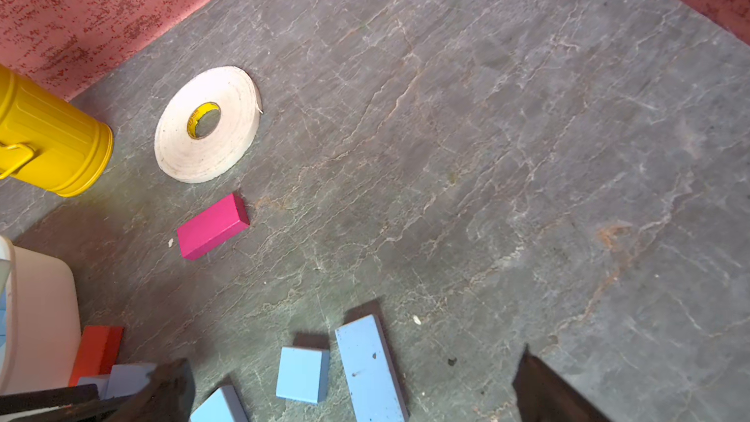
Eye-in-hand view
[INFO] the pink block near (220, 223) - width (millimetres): 32
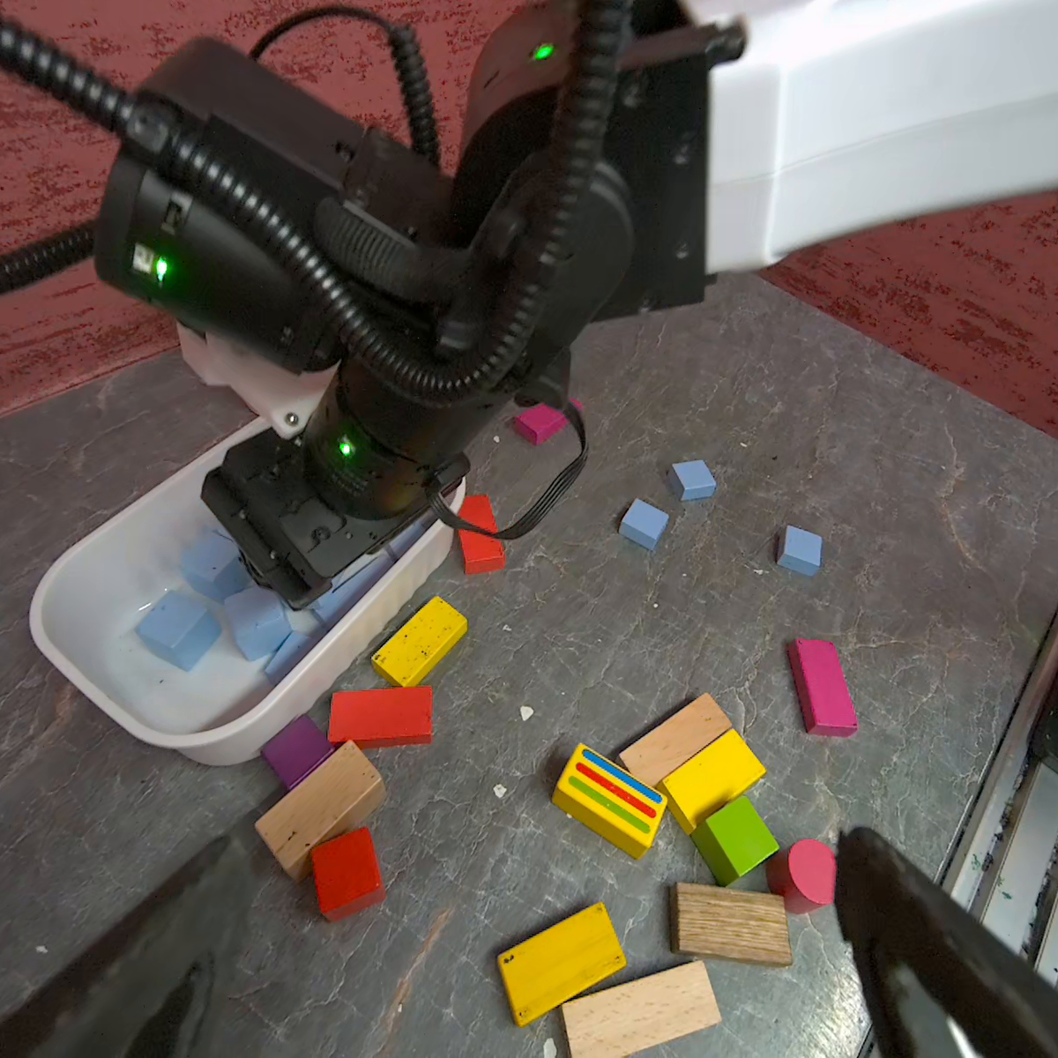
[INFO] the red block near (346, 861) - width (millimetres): 31
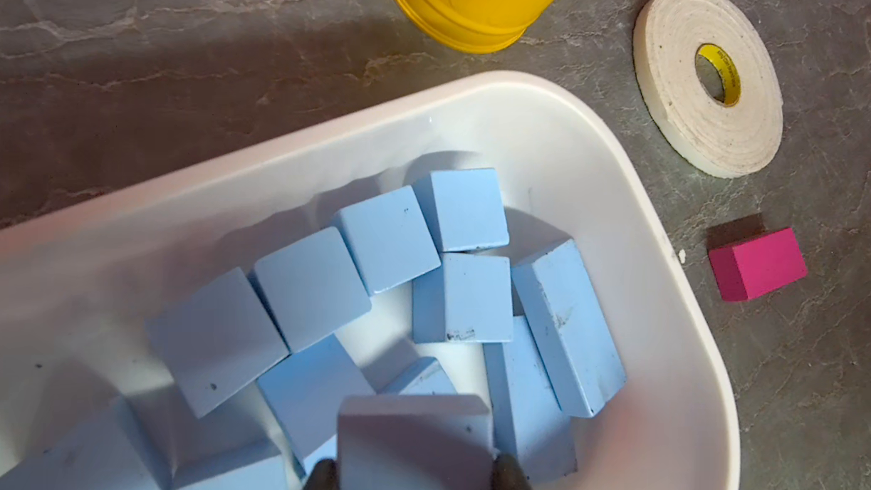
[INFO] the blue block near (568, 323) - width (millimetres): 30
